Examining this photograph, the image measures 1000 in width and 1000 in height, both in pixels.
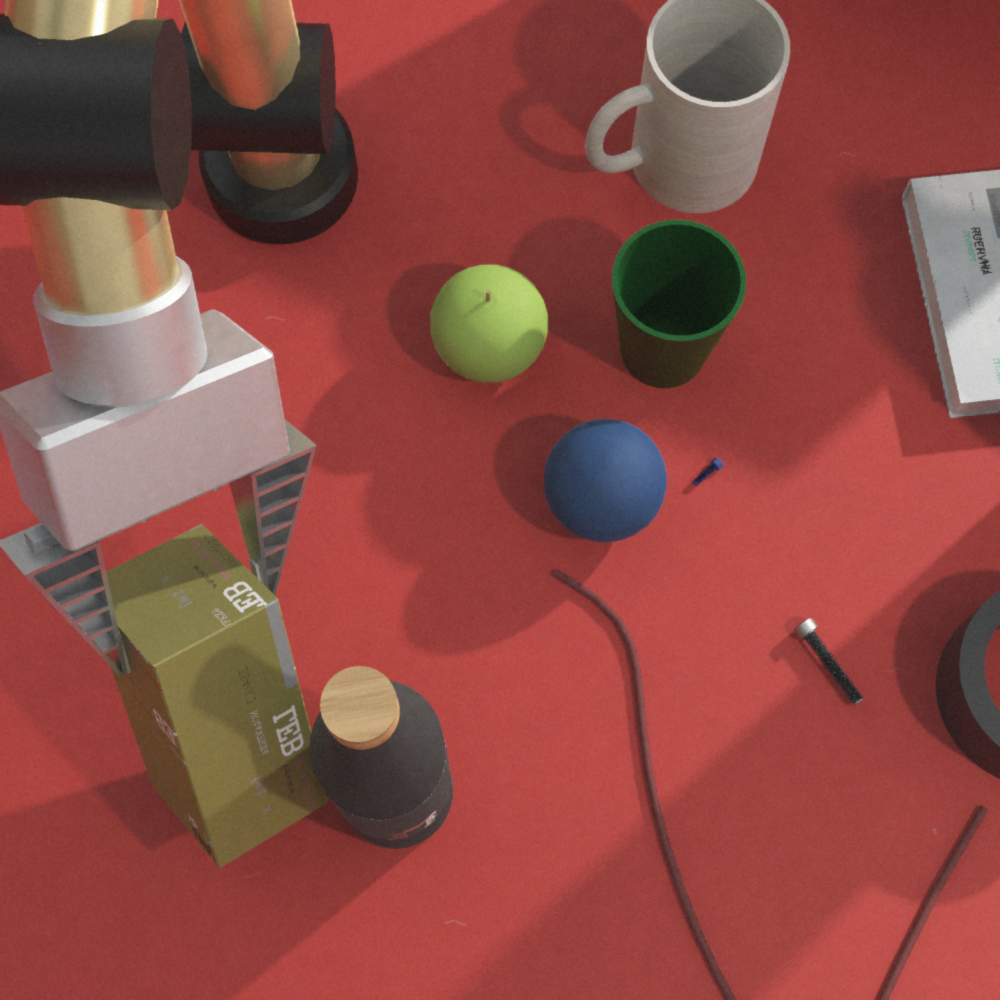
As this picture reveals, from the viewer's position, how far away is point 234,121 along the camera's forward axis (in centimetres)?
84.3

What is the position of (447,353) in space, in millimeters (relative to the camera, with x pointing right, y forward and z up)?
(-29, 882, 81)

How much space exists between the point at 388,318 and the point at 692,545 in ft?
0.723

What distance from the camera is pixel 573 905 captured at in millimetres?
825

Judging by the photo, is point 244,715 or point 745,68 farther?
point 745,68

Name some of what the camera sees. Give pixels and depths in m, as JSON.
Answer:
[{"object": "cup", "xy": [674, 299], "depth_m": 0.915}, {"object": "bolt", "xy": [826, 658], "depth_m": 0.857}]

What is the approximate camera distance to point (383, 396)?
36.05 inches

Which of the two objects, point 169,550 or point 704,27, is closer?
point 169,550

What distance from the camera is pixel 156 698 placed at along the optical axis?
0.712 meters

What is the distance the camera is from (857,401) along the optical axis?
914mm

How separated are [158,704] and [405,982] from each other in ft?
0.690

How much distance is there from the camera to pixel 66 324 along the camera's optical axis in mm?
612

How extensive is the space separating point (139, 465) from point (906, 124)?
0.551m

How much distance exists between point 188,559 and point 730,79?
43.9cm

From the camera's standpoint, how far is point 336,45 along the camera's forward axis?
991 mm

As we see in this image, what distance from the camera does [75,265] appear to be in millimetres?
600

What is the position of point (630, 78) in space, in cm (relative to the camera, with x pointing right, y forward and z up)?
(8.0, 98.3, 25.9)

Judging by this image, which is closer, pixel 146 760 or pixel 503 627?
pixel 146 760
